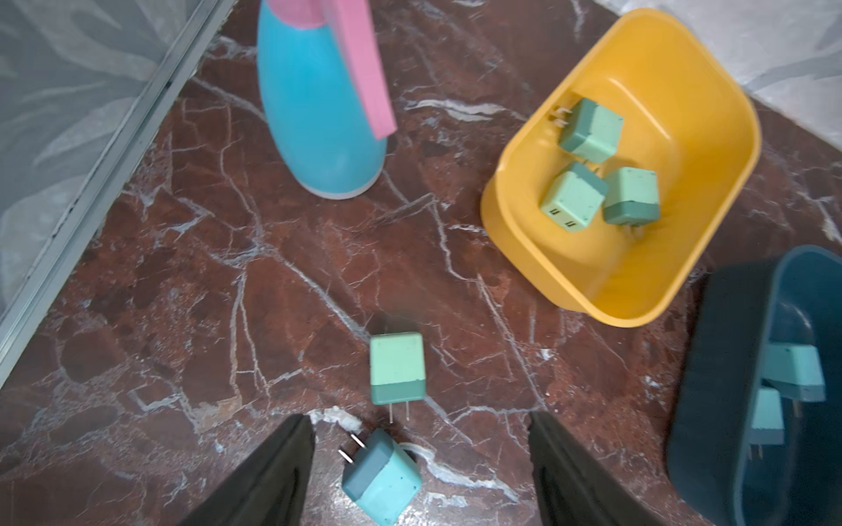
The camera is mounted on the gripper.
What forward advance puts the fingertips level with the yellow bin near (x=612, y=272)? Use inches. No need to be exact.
7
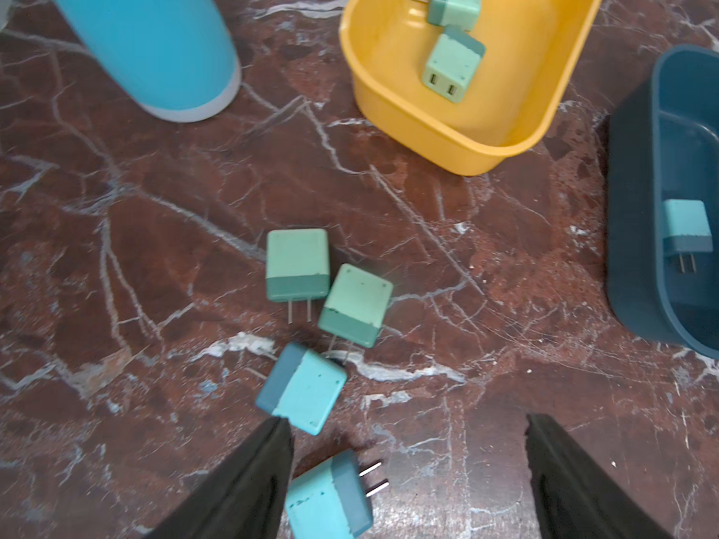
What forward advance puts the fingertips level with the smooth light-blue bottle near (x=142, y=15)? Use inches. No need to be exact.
6
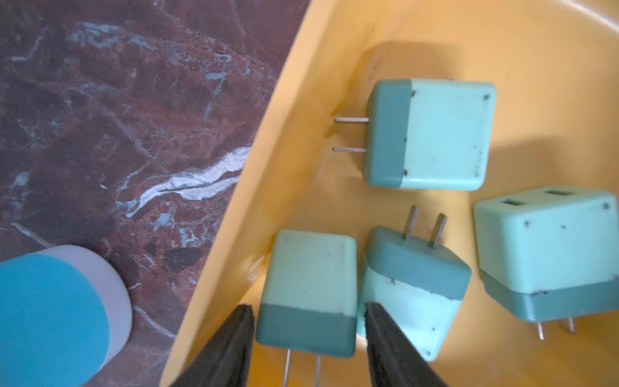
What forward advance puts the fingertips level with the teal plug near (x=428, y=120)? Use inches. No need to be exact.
1
